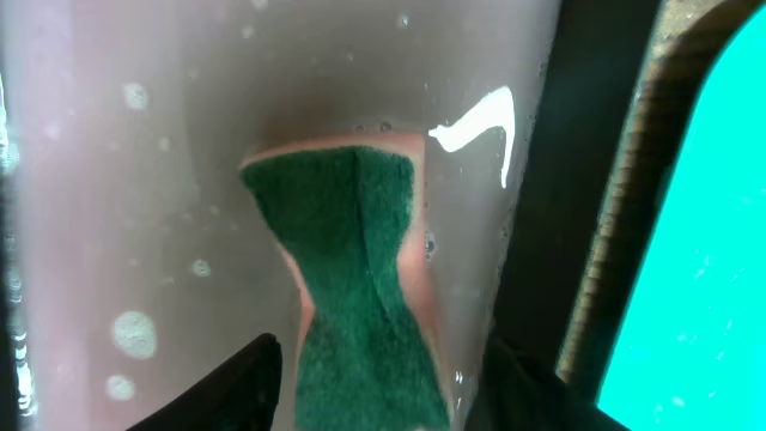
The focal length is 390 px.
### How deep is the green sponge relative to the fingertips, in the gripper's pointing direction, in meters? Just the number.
0.018

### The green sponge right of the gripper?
No

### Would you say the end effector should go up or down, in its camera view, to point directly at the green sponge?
up

